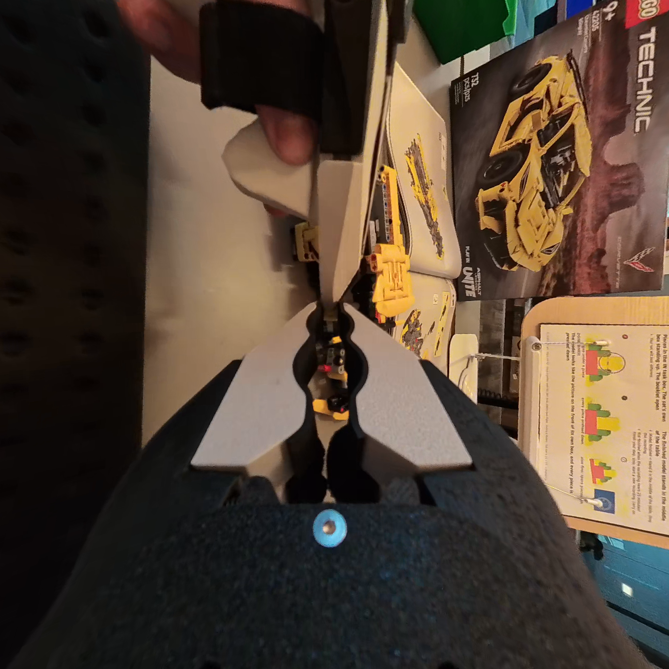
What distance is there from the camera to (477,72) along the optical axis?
460mm

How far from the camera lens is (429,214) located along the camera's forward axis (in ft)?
1.372

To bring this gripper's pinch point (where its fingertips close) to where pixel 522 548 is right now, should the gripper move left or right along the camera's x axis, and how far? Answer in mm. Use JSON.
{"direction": "right", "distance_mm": 34}

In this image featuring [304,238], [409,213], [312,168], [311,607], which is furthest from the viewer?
[409,213]

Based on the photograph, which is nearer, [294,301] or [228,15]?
[228,15]

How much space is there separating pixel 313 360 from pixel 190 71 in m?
0.128

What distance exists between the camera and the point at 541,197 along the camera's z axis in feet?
1.437

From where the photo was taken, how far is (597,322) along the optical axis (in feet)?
1.347

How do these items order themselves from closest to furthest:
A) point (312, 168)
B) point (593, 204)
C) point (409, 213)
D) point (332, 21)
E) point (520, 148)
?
1. point (332, 21)
2. point (312, 168)
3. point (409, 213)
4. point (593, 204)
5. point (520, 148)

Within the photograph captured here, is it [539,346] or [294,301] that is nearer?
[294,301]

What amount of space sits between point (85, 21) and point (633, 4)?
601mm

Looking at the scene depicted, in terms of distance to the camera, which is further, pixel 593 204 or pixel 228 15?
pixel 593 204

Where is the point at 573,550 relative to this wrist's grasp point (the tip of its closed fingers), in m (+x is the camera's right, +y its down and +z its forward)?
(0.043, 0.054, -0.102)

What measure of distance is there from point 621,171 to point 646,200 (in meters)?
0.050

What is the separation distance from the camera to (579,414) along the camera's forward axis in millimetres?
412

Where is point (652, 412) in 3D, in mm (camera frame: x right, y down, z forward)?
(438, 107, 386)

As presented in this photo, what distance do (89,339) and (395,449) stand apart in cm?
15.2

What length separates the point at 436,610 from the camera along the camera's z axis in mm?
41

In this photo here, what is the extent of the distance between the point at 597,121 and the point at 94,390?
0.630m

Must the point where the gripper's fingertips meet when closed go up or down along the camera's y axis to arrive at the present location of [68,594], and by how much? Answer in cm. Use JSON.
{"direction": "down", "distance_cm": 5.7}

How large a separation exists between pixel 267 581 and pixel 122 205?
6.97 inches

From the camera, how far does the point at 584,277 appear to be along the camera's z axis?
42.3 centimetres

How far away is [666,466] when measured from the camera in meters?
0.380

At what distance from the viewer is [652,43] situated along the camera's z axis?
348mm

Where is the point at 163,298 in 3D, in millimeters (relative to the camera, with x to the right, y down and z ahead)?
(-107, -23, 177)

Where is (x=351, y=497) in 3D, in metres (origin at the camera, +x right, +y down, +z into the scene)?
(0.015, 0.152, 0.261)

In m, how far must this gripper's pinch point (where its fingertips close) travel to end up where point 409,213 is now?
0.269
